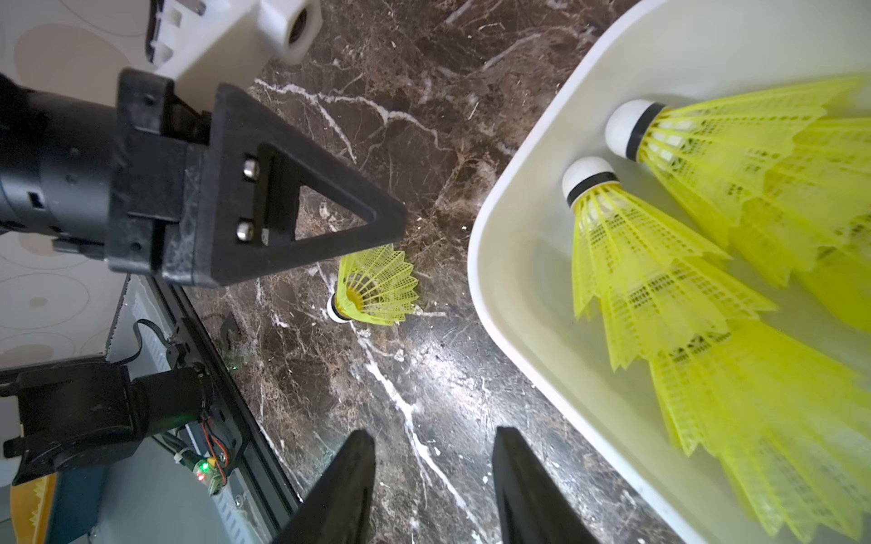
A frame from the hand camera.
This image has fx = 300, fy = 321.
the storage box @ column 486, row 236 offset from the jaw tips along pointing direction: 7.7 cm
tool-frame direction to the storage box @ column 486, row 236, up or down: up
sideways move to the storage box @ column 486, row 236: 2.4 cm right
